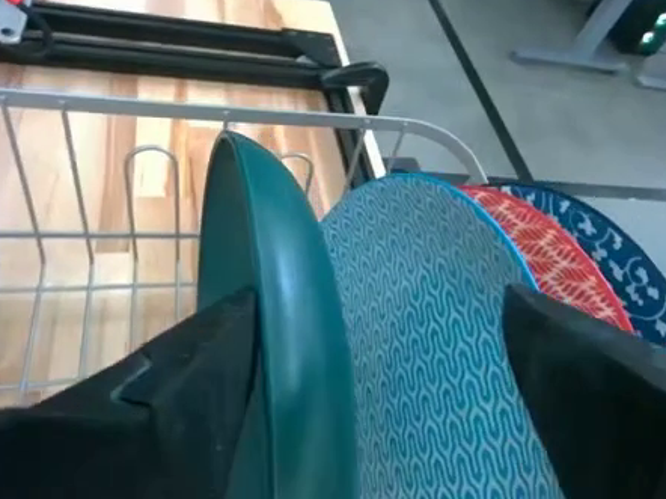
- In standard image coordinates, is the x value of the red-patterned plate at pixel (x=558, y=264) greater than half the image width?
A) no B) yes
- B
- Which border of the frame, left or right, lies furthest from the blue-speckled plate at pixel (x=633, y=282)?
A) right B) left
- B
